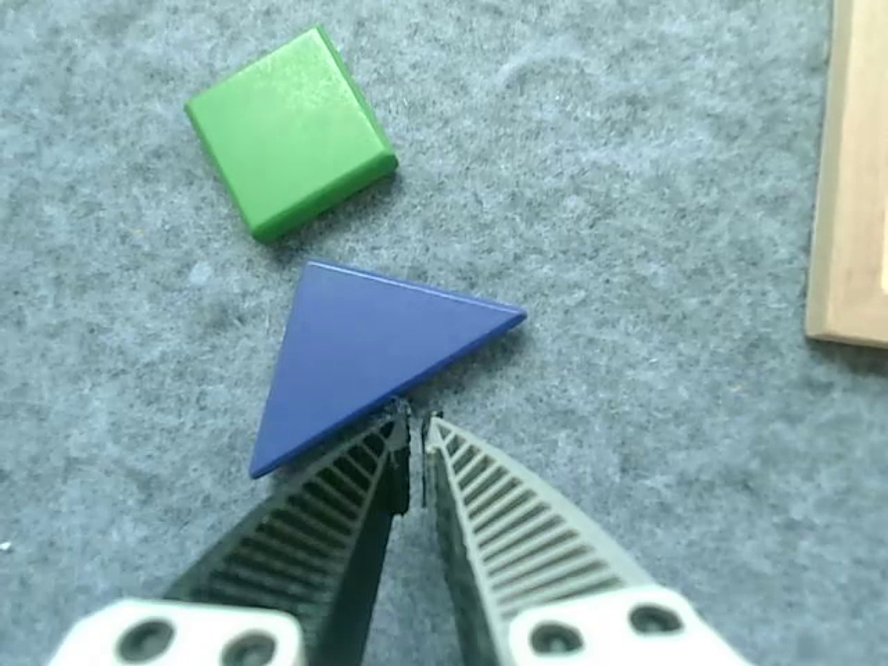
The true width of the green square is 0.035 metres.
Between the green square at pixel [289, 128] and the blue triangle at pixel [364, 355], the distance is 0.052 metres.
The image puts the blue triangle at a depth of 0.127 metres.
